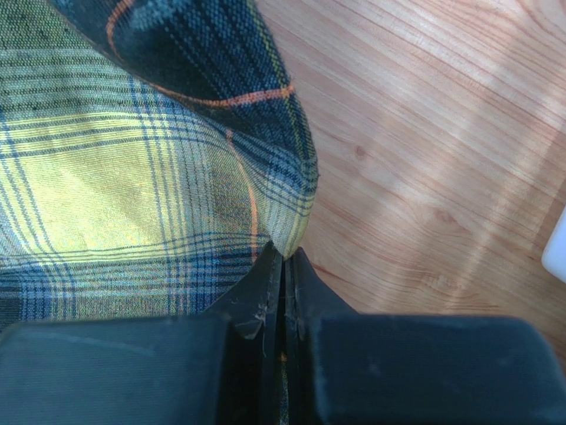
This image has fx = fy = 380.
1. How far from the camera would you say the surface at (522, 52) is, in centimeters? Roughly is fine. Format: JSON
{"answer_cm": 15}
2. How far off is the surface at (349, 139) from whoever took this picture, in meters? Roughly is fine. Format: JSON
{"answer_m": 0.15}
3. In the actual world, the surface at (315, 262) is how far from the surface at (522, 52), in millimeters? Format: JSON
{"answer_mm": 118}
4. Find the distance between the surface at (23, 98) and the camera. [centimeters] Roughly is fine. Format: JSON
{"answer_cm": 14}
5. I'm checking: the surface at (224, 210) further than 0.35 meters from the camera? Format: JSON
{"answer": false}
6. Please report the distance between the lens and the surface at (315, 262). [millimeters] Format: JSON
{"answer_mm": 156}
